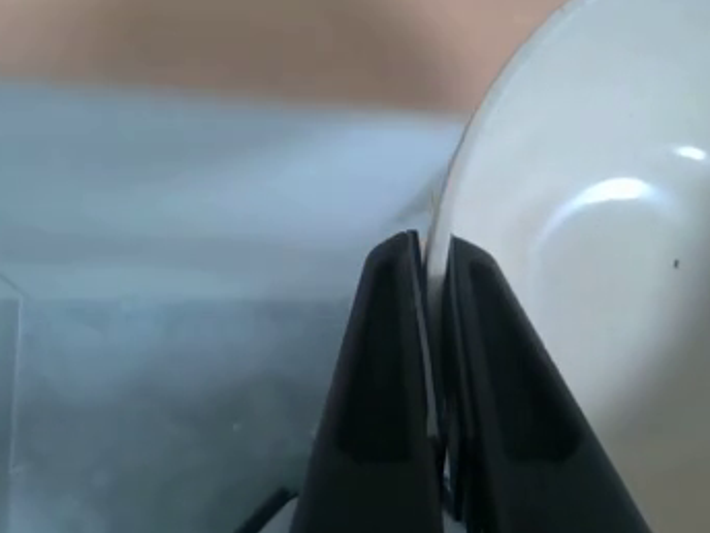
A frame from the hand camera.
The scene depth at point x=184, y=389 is 33.7 in.
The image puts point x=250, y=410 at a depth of 34.2 in.
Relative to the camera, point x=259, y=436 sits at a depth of 34.2 in.
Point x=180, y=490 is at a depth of 33.3 in.
